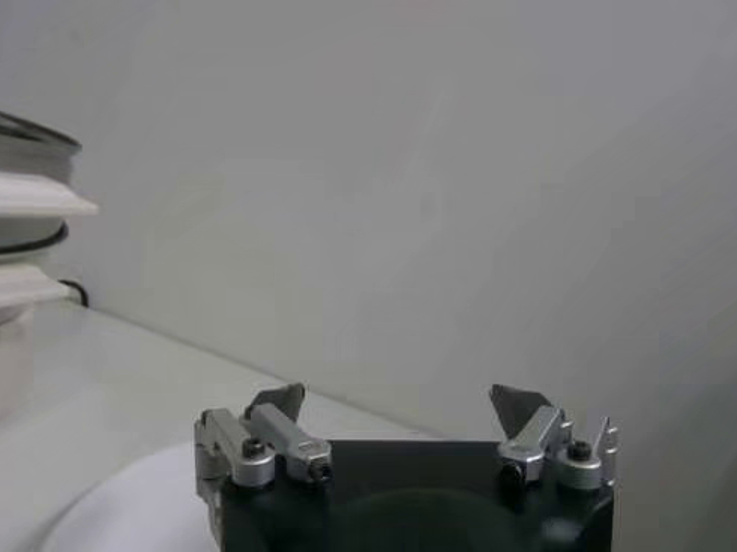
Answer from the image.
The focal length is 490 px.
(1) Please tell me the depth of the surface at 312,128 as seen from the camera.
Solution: 576 mm
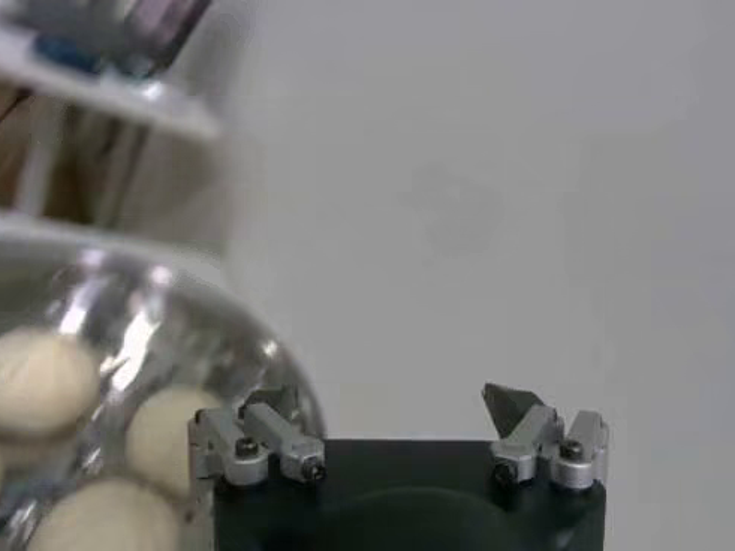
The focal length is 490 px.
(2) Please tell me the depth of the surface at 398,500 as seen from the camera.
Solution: 136 mm
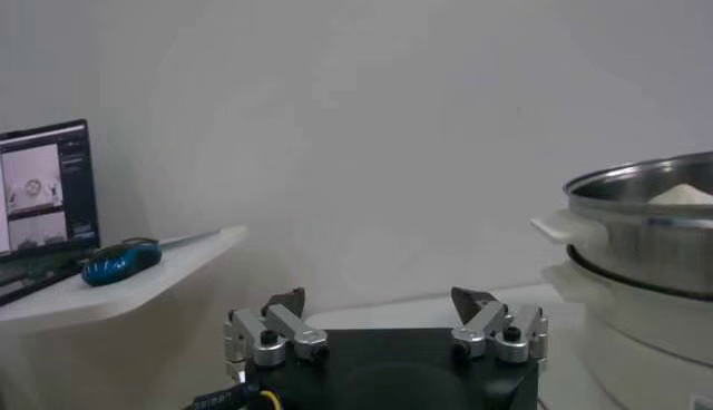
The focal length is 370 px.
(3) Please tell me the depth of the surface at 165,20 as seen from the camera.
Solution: 700 mm
